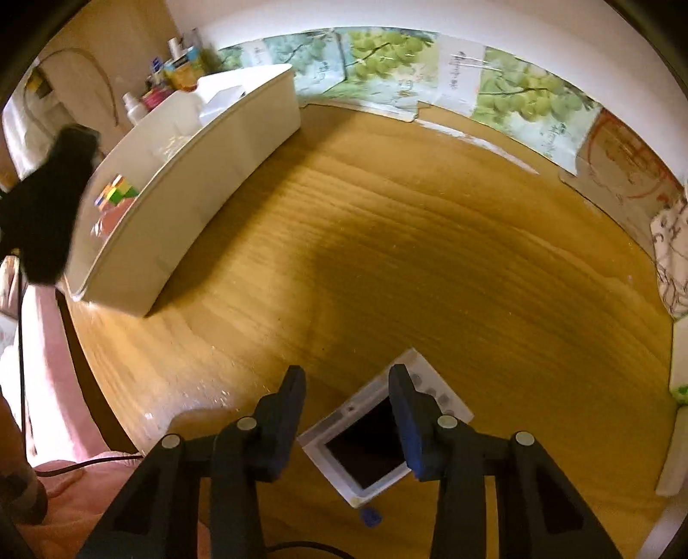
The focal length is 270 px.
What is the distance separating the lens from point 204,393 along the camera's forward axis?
17.4 centimetres

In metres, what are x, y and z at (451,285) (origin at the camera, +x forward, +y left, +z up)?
(0.182, -0.075, 0.013)

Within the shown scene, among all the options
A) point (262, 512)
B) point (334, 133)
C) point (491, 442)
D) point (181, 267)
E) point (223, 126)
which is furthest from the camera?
point (334, 133)

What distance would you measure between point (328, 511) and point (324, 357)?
10.9 cm

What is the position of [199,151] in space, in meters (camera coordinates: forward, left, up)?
(0.173, 0.127, 0.130)

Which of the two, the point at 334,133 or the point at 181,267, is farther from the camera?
the point at 334,133

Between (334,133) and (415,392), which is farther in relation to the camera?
(334,133)

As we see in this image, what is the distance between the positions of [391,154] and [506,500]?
0.282 metres

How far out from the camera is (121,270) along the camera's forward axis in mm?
156

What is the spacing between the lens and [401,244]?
0.199 meters

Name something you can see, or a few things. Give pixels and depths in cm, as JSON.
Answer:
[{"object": "white bin", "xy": [193, 171], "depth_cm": 18.0}]

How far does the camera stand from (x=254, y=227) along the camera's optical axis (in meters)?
0.222

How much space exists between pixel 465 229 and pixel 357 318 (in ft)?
0.380

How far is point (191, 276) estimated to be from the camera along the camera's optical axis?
213 millimetres

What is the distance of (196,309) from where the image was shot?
0.657ft

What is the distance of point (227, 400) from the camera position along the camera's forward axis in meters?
0.171

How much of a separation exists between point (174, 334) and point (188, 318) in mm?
21

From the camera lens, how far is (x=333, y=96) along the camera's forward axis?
301mm
